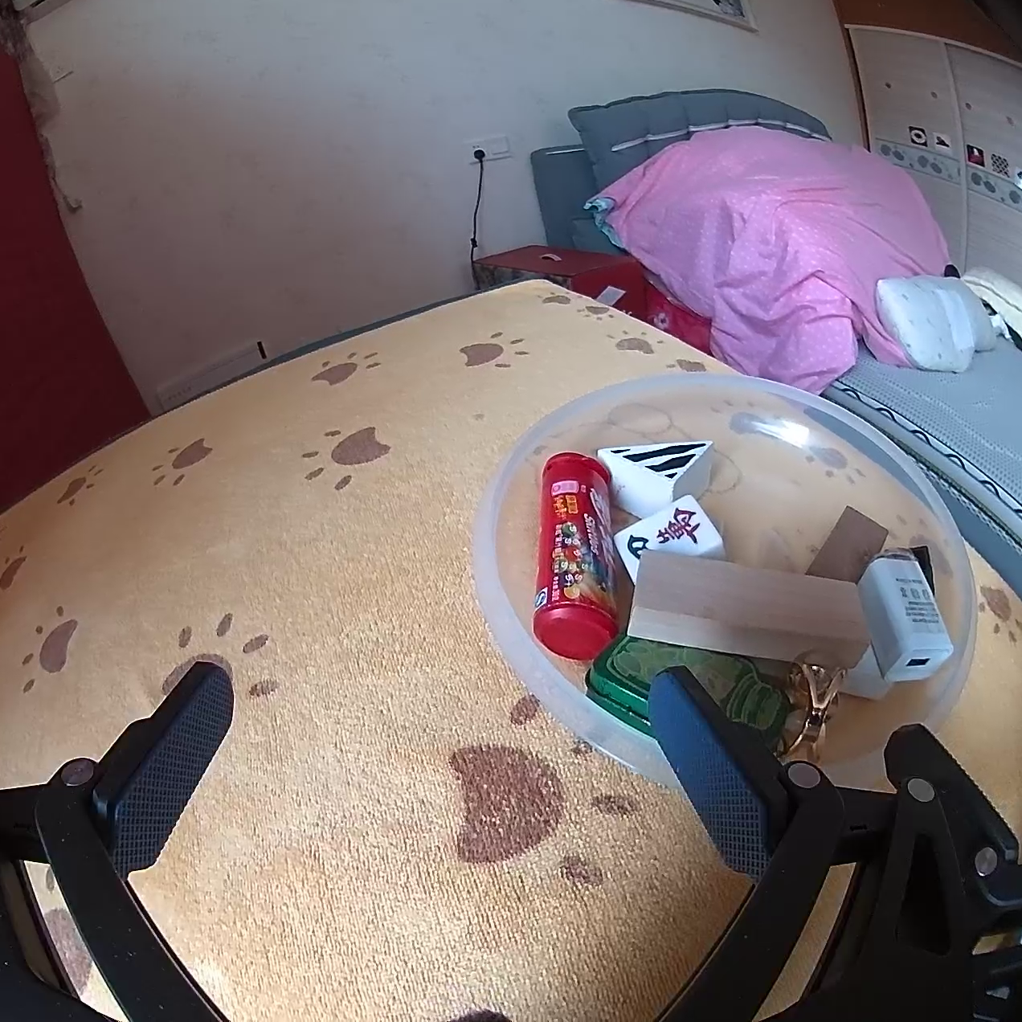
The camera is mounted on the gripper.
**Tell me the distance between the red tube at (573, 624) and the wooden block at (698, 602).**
~4.3 cm

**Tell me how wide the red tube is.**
~2.9 cm

